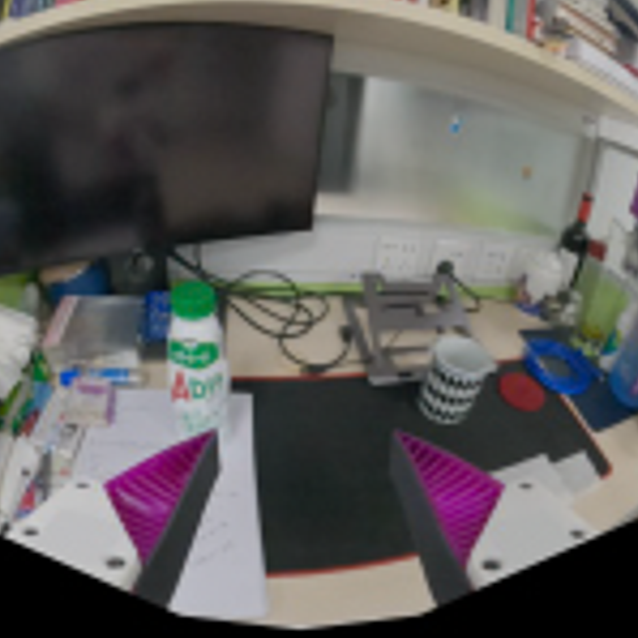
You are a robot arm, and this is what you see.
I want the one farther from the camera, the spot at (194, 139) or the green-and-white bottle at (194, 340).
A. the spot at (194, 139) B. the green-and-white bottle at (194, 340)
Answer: A.
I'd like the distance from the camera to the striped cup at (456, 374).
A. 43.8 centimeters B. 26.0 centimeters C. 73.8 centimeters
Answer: A.
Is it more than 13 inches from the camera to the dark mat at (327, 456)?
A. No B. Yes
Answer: B.
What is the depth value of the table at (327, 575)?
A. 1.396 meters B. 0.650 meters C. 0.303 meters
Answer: C.
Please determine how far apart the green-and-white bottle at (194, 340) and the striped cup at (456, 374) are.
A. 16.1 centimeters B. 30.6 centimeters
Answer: B.
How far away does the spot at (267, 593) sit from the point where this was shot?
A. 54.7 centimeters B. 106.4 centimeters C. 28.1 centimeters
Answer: C.
